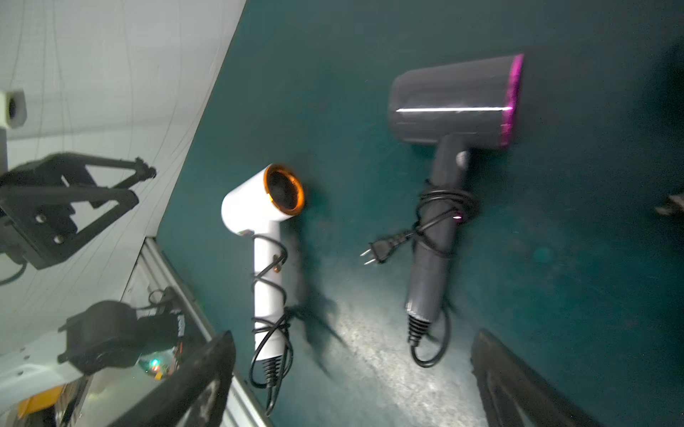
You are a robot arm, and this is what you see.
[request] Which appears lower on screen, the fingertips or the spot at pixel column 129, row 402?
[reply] the spot at pixel column 129, row 402
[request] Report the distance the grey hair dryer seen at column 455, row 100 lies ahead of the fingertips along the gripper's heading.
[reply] 18.0 centimetres
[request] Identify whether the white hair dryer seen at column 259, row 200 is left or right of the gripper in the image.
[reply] left
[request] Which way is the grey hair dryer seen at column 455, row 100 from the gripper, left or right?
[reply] right
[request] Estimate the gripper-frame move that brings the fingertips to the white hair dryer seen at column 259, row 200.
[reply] 12.8 centimetres left, 5.1 centimetres down and 23.7 centimetres forward
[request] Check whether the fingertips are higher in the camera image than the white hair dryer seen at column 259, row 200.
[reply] no
